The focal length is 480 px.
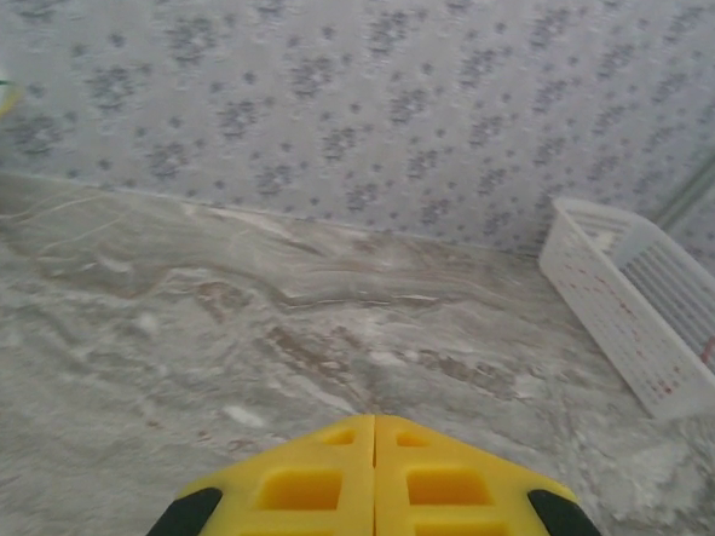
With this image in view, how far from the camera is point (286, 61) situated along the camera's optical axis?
458 millimetres

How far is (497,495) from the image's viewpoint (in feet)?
0.203

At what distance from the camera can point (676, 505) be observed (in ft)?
1.565

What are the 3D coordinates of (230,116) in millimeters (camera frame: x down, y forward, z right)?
(-154, 484, -129)

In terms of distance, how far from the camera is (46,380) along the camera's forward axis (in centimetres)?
32.5

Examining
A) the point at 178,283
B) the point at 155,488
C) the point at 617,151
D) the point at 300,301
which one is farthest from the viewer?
the point at 617,151

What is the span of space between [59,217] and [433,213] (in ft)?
1.448

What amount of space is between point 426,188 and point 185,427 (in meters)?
0.418

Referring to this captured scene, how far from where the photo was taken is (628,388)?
0.592 m

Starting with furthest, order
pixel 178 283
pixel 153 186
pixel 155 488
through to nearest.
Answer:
pixel 153 186, pixel 178 283, pixel 155 488

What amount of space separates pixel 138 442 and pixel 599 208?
70.7 centimetres

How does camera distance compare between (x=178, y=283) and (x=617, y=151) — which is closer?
(x=178, y=283)

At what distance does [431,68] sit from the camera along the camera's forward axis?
1.657 ft

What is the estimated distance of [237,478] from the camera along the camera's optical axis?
6.7 centimetres

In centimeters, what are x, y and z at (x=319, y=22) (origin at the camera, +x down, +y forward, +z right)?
(-23.1, 44.2, -3.5)

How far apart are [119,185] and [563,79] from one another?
52.2 centimetres

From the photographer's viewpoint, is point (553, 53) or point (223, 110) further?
point (553, 53)

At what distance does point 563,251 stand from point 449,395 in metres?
0.322

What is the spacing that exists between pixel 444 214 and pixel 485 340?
0.201 metres

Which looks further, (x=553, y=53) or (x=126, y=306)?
(x=553, y=53)

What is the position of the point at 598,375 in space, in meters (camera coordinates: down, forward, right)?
(0.135, 0.588, 0.303)

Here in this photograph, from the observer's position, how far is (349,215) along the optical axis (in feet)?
2.041

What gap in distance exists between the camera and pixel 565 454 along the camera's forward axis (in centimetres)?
46.8
